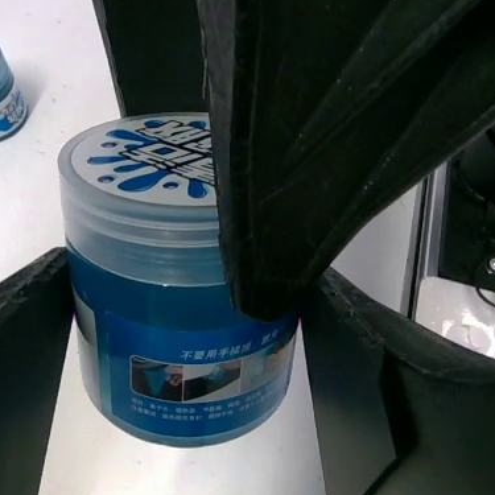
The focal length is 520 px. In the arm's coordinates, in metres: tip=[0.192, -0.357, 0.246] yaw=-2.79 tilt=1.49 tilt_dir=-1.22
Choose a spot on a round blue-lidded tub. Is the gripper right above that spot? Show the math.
Round blue-lidded tub: at (180, 370)
Spot straight below the gripper: (187, 268)
Error right in the picture ≈ 0.001 m
Error up in the picture ≈ -0.033 m
Picture right, in the arm's axes = (cos(yaw), sin(yaw)) = (cos(-2.79), sin(-2.79)) = (-0.939, -0.344)
Picture up, in the arm's axes = (-sin(yaw), cos(yaw)) = (0.344, -0.939)
Move = error right × picture right + error up × picture up = 0.001 × (-0.939, -0.344) + (-0.033) × (0.344, -0.939) = (-0.012, 0.031) m
New position = tip + move = (0.192, -0.357) + (-0.012, 0.031) = (0.180, -0.326) m
Length of the move = √((-0.012)² + 0.031²) = 0.033 m
Lined up (within 0.02 m)? 0.033 ≥ 0.02, so no
